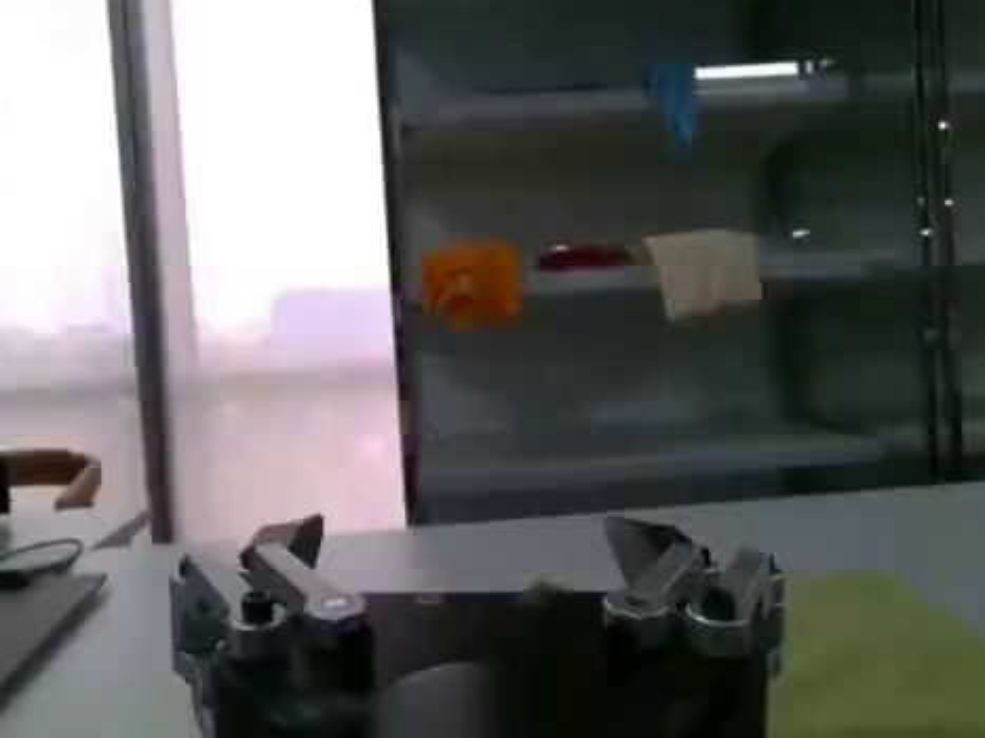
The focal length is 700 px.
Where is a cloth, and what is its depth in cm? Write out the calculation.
Pixel: (705, 260)
Edge pixels: (661, 280), (758, 254)
Size in pixels = √((758 - 661)² + (280 - 254)²) = 100 px
Actual size ≈ 19.8 cm
Distance from the camera = focal length · actual size / size in pixels = 700 · 19.8 / 100 = 138.6 cm
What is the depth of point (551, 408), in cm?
167.6
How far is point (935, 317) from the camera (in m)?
1.22
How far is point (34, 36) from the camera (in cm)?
186.5
